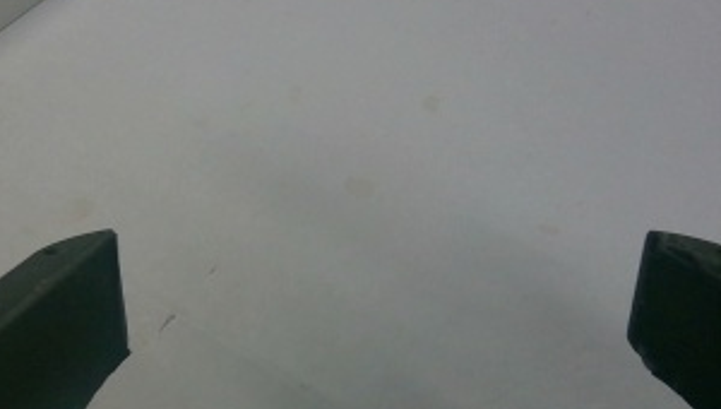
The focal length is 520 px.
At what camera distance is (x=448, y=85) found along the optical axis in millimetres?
190

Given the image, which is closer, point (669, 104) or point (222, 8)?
point (669, 104)

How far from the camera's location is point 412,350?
139 millimetres

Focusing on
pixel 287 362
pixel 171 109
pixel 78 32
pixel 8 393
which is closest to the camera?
pixel 8 393

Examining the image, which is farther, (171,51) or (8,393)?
(171,51)

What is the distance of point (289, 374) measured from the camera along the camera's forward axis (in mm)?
134

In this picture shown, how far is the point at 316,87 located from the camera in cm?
18.8

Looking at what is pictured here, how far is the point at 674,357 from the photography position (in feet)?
0.285

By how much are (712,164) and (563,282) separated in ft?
0.226

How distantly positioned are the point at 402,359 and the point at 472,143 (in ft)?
0.252

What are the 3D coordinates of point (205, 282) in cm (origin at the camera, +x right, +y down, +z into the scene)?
(-4.5, 2.2, 14.7)

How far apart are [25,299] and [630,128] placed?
0.594 feet

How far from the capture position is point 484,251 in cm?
15.5

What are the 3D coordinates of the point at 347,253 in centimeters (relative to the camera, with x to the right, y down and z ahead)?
(-0.4, 1.4, 15.3)

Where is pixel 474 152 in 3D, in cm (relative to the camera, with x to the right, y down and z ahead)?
(3.7, -1.7, 17.4)

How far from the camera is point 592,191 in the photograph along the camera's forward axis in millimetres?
167

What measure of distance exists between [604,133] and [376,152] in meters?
0.076

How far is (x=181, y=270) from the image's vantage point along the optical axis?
14.9 centimetres

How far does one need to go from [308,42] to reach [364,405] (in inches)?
5.31

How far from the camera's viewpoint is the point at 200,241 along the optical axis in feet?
0.506

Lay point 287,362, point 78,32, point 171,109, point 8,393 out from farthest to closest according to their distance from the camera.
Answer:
1. point 78,32
2. point 171,109
3. point 287,362
4. point 8,393

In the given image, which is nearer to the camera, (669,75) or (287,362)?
(287,362)

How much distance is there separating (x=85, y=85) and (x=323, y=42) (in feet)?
0.297
